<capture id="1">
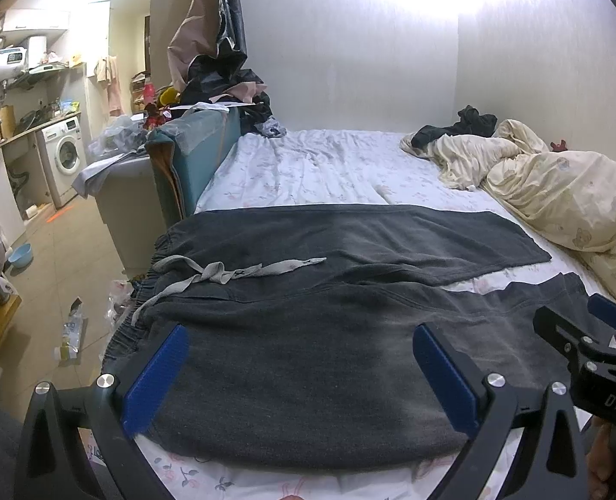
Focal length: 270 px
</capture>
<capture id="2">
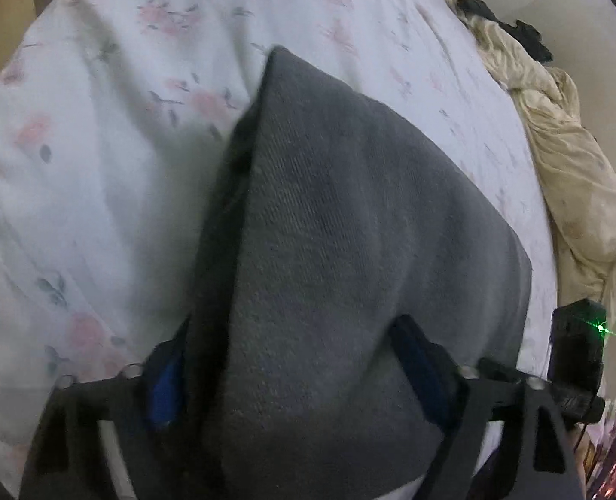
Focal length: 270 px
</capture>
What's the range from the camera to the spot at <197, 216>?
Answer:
10.7 centimetres.
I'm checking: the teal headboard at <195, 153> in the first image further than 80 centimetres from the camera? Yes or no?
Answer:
No.
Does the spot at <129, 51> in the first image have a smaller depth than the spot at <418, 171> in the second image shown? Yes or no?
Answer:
No.
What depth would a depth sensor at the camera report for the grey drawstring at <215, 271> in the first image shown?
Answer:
40.6 centimetres.
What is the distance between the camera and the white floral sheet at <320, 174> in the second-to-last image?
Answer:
82.6 centimetres.
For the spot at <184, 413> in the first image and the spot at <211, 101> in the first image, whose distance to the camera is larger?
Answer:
The spot at <211, 101> in the first image.
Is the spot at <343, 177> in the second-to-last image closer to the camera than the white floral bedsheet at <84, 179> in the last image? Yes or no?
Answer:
No.
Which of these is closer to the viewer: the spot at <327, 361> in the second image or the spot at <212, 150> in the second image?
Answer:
The spot at <327, 361> in the second image.
